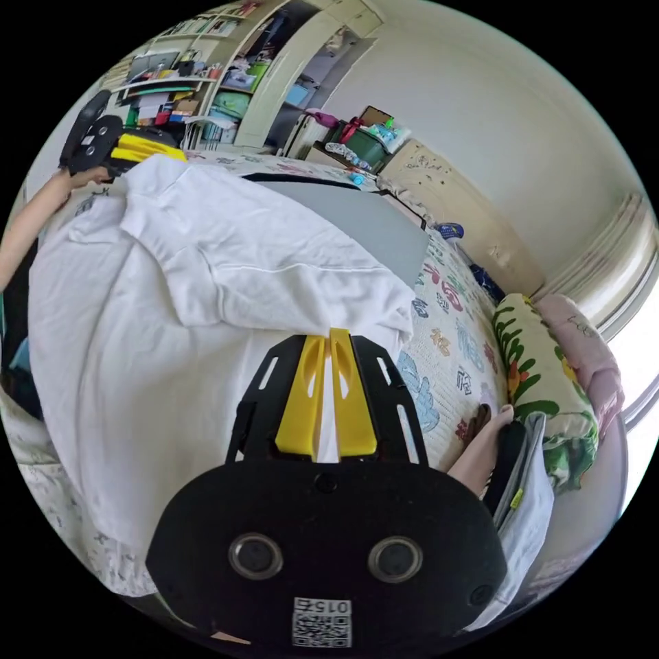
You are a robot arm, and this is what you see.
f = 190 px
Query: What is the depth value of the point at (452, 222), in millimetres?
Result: 1395 mm.
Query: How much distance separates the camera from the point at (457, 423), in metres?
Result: 0.267 m.
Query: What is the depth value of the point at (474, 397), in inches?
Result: 13.0 in.
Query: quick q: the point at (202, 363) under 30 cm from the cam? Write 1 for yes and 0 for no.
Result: 1
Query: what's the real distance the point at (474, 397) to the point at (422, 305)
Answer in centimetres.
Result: 22.9 cm.
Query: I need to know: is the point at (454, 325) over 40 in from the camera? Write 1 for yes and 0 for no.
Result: 0
